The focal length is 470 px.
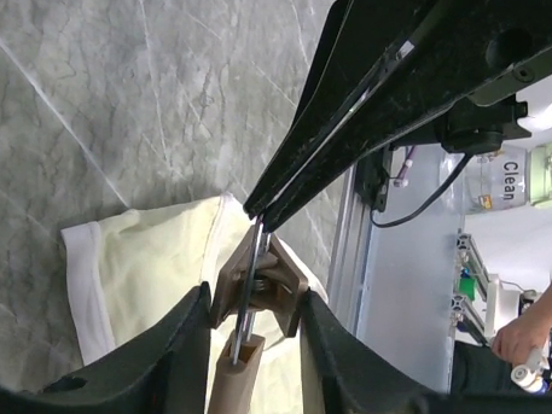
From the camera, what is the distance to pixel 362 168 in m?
0.480

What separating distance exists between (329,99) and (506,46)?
3.9 cm

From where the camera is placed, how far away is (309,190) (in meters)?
0.128

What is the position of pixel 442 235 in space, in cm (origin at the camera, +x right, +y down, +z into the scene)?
(28.0, 4.9, 79.2)

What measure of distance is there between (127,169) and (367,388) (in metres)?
0.191

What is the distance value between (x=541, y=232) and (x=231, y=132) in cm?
152.4

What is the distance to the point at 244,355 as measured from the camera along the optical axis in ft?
0.486

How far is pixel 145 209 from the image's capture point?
24.4 centimetres

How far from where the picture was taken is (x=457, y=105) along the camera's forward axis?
0.444 m

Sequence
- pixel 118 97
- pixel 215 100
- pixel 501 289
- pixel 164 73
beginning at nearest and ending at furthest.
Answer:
pixel 118 97, pixel 164 73, pixel 215 100, pixel 501 289

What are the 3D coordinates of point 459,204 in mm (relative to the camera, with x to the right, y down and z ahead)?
(301, -4, 776)

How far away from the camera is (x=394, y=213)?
0.579 meters

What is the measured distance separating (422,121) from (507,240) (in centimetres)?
165.6

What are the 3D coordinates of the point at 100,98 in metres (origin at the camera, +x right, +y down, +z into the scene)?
(-0.082, -0.050, 0.224)

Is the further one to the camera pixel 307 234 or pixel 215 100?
pixel 307 234

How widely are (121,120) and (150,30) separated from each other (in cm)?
5.3

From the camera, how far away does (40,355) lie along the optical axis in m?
0.192

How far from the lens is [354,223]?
47.3cm

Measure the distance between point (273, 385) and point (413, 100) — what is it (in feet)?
0.913

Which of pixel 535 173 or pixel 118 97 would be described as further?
pixel 535 173

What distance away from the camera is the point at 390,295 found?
559mm

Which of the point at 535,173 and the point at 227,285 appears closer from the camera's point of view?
the point at 227,285

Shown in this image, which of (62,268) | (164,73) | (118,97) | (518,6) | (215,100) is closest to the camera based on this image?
(518,6)
